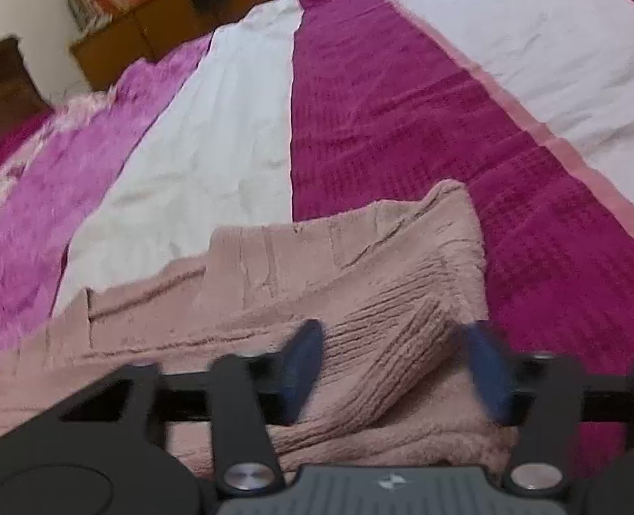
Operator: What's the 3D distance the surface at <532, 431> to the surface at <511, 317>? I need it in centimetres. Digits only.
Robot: 14.2
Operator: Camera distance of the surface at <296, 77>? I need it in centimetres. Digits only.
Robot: 62.1
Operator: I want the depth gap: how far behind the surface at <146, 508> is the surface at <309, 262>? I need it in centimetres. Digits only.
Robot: 25.6
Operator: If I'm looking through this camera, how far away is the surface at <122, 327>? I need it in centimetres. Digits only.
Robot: 35.1
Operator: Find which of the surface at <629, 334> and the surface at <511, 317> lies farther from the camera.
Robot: surface at <511, 317>
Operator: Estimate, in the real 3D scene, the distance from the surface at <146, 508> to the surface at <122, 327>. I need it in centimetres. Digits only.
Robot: 32.6
